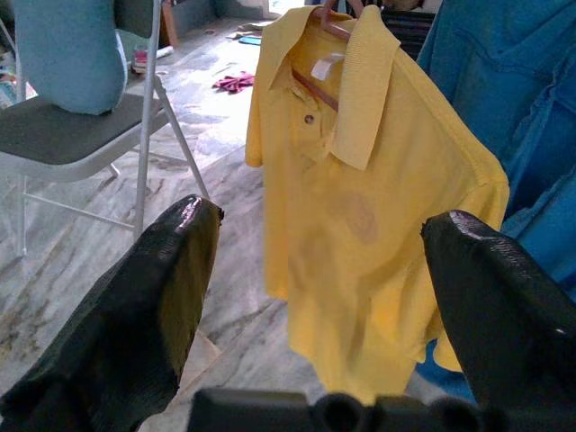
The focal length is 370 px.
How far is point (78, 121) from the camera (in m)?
0.867
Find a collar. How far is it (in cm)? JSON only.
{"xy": [373, 47], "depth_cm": 28.0}
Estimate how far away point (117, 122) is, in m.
0.863
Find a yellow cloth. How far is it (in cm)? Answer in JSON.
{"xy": [356, 177], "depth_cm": 38.5}
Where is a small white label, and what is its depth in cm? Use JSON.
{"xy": [322, 67], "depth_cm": 36.3}
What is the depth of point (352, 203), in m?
0.407
